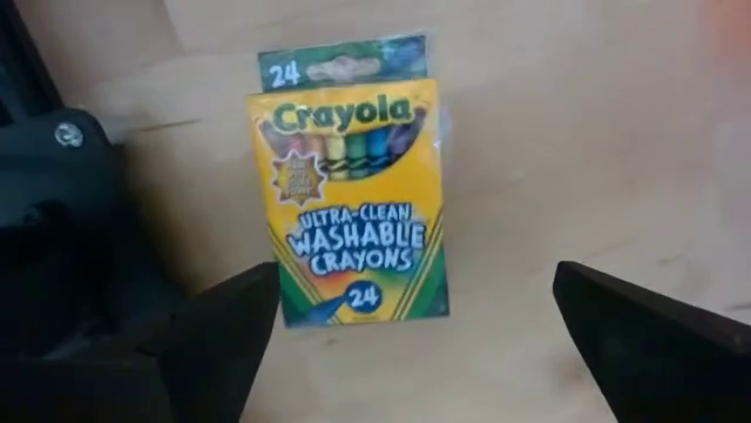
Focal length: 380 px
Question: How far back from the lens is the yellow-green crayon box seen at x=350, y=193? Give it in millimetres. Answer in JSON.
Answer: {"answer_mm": 142}

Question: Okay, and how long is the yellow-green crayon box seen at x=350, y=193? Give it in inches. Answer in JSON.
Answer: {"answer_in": 4.6}

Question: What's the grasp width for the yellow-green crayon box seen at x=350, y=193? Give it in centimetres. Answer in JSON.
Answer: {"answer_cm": 6.7}

